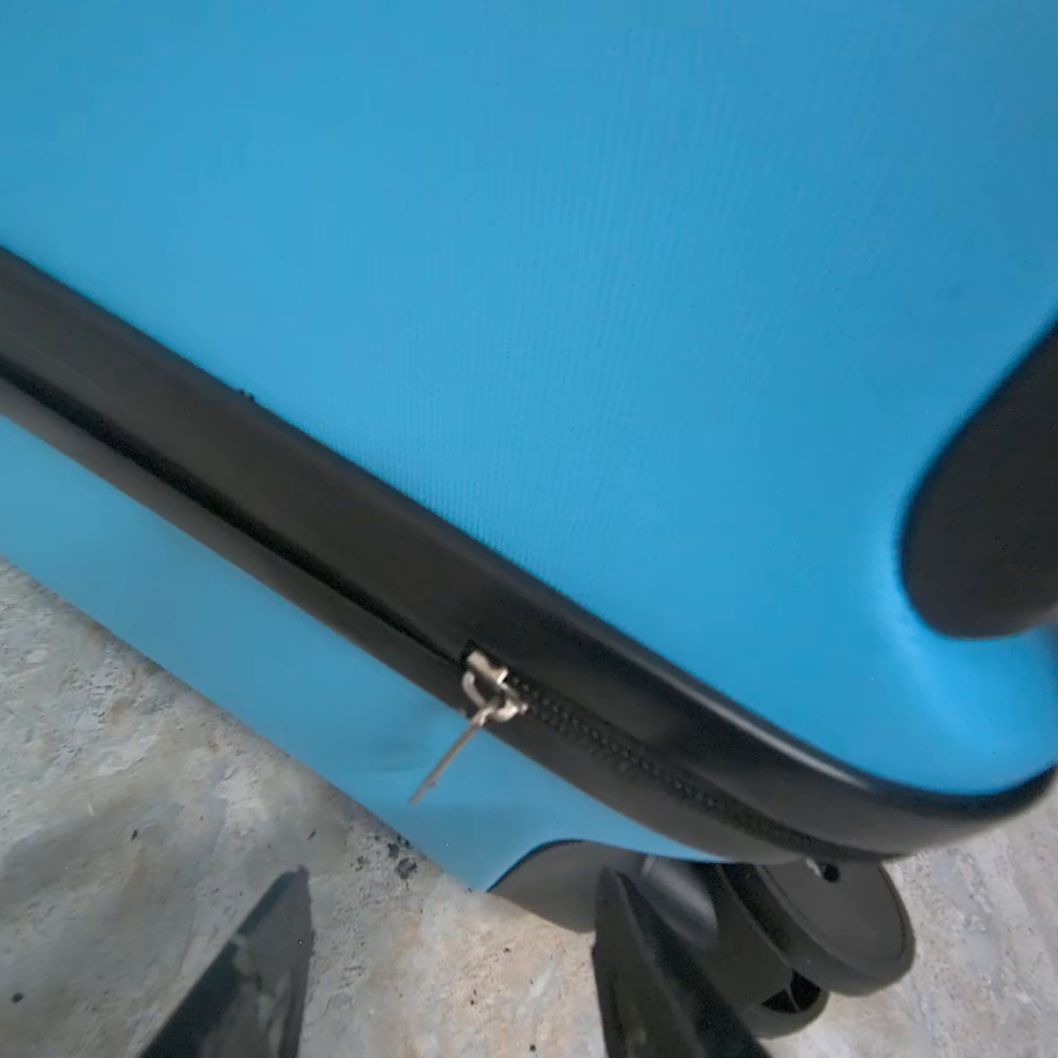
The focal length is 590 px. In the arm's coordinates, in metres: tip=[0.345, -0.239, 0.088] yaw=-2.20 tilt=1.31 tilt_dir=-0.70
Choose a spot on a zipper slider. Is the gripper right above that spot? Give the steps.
Zipper slider: at (491, 686)
Going straight down, the gripper lands at: (366, 1029)
Error right in the image ≈ -0.002 m
Error up in the image ≈ 0.016 m
Image right, in the arm's axes = (cos(yaw), sin(yaw)) = (cos(-2.20), sin(-2.20)) = (-0.589, -0.808)
Image up, in the arm's axes = (-sin(yaw), cos(yaw)) = (0.808, -0.589)
Move = error right × image right + error up × image up = -0.002 × (-0.589, -0.808) + 0.016 × (0.808, -0.589) = (0.014, -0.008) m
Target = tip + move = (0.345, -0.239) + (0.014, -0.008) = (0.359, -0.247) m
Length of the move = √(0.014² + (-0.008)²) = 0.016 m
Lined up (within 0.02 m)? 0.016 < 0.02, so yes
